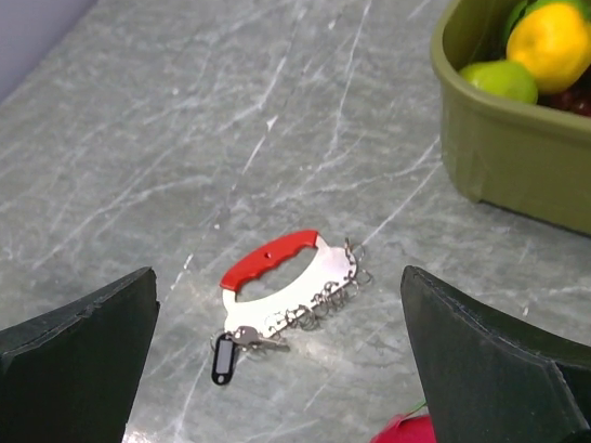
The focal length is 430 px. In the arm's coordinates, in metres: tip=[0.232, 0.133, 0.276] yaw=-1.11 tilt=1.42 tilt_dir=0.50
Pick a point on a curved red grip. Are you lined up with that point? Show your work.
Curved red grip: pixel (266, 258)
Spot straight below the gripper: (361, 399)
Error right in the picture ≈ -0.089 m
Error up in the picture ≈ 0.144 m
Picture right, in the arm's axes = (cos(yaw), sin(yaw)) = (cos(-1.11), sin(-1.11)) = (0.445, -0.896)
Picture up, in the arm's axes = (-sin(yaw), cos(yaw)) = (0.896, 0.445)
Move = error right · picture right + error up · picture up = -0.089 · (0.445, -0.896) + 0.144 · (0.896, 0.445) = (0.089, 0.144) m
New position = tip + move = (0.232, 0.133) + (0.089, 0.144) = (0.321, 0.277) m
Length of the move = √(0.089² + 0.144²) = 0.169 m
Lined up (within 0.02 m)? 0.169 ≥ 0.02, so no
